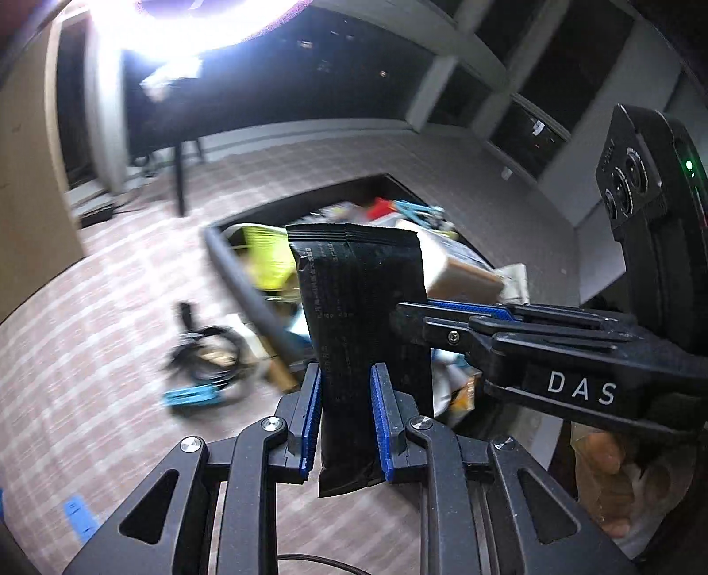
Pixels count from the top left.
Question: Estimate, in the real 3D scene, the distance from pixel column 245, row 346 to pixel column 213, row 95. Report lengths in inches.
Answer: 16.4 inches.

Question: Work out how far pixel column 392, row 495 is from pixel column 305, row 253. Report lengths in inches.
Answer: 9.2 inches.

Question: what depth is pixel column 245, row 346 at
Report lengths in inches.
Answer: 9.0 inches.

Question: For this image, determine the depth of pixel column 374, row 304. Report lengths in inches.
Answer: 4.8 inches.

